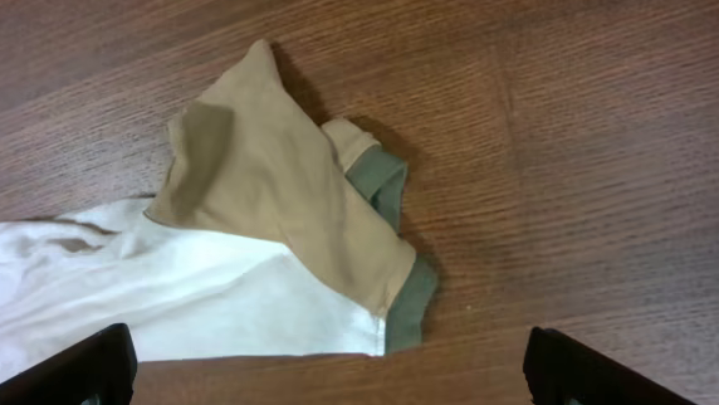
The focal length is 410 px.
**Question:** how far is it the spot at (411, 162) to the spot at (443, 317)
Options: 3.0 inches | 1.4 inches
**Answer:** 3.0 inches

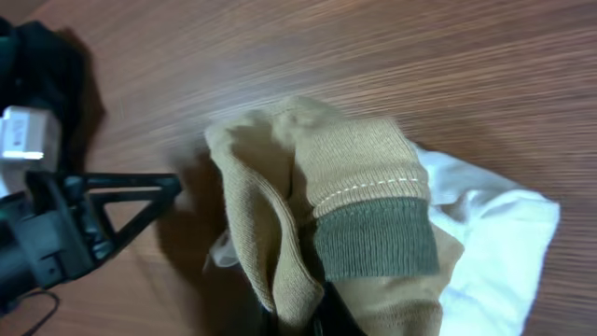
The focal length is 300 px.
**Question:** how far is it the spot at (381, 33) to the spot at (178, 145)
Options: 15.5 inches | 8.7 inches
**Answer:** 8.7 inches

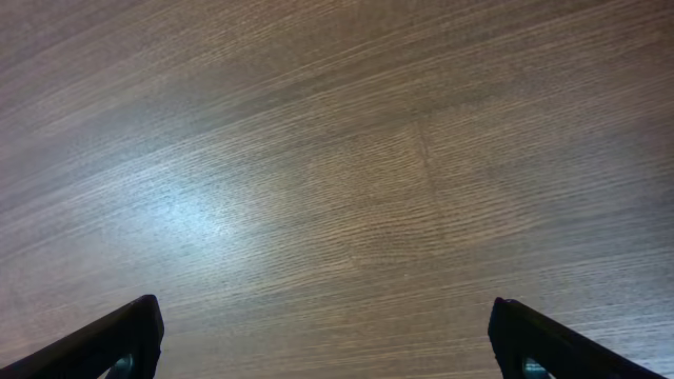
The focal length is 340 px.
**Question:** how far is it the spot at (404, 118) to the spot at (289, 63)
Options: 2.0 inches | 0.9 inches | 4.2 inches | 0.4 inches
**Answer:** 4.2 inches

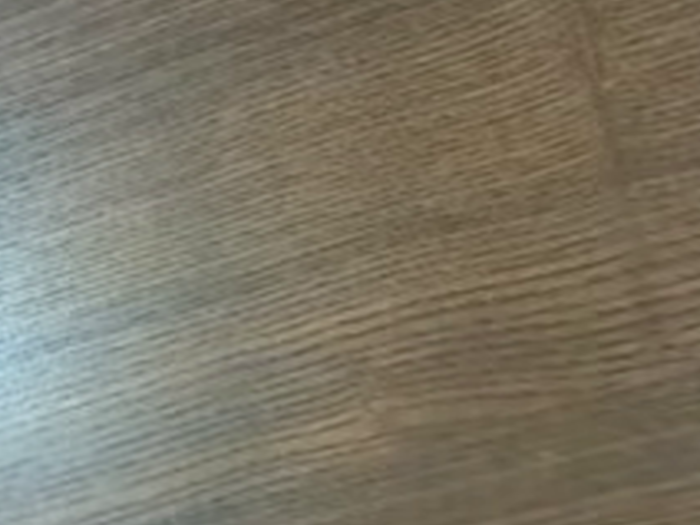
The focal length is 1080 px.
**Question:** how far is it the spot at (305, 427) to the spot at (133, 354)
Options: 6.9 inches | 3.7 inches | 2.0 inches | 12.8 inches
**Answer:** 2.0 inches

